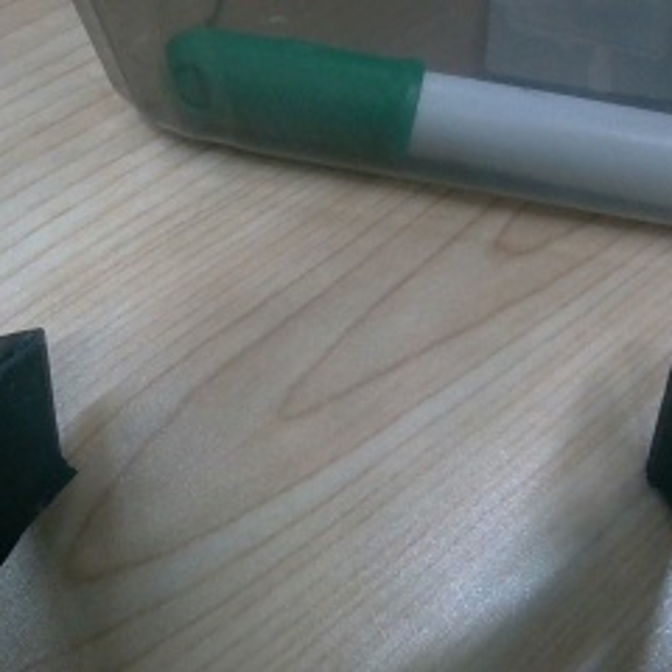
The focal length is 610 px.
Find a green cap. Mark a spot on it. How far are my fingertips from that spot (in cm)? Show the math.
Where the fingertips would meet: pixel (348, 376), depth ~ 11.4 cm
Green cap: pixel (298, 96), depth ~ 10.2 cm
Ahead = object depth - fingertip depth = 10.2 - 11.4 = -1.2 cm
Right of the fingertips ~ -0.9 cm
Down from the fingertips ~ -4.8 cm
Distance = sqrt(ahead**2 + right**2 + down**2) = sqrt((-1.2)**2 + (-0.9)**2 + (-4.8)**2) = 5.0 cm
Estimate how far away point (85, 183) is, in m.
0.121
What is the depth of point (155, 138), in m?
0.126
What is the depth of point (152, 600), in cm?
9.1
